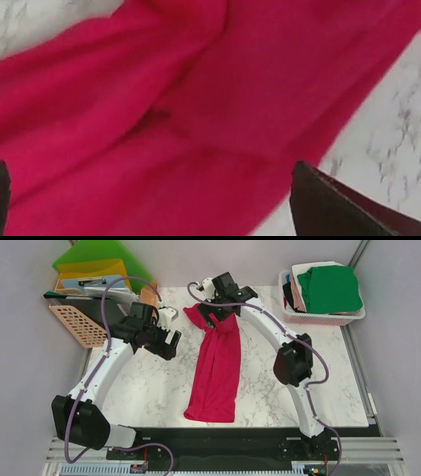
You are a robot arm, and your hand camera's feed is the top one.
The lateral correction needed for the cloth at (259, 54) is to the right.
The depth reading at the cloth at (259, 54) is 24.7 centimeters.
